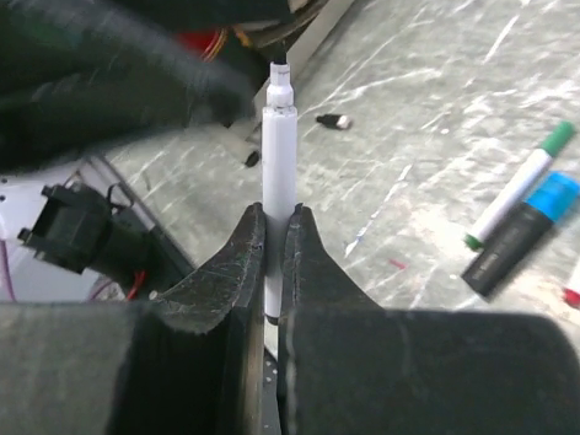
Prompt: Without touching the camera, which way should the blue cap at <556, 194> be moved sideways so that it's centred horizontally in the frame?
a. left
b. right
Response: a

Prompt: Given a maximum jaw aperture of 71 mm, is the blue cap at <556, 194> narrow enough to be grasped between the jaws?
a. No
b. Yes
Response: b

